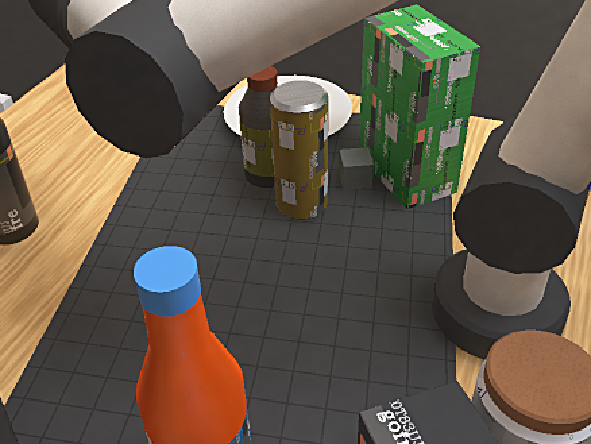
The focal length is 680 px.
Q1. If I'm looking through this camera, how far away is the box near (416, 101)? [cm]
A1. Close to 61.4 centimetres.

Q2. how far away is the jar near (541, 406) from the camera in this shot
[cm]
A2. Its depth is about 41.8 centimetres.

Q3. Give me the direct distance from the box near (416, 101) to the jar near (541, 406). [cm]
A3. My estimate is 29.3 centimetres.

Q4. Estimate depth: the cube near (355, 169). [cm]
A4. 70.5 centimetres, roughly.

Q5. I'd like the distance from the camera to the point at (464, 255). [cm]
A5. That's 59.7 centimetres.

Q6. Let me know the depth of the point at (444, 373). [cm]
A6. Estimated at 55.1 centimetres.

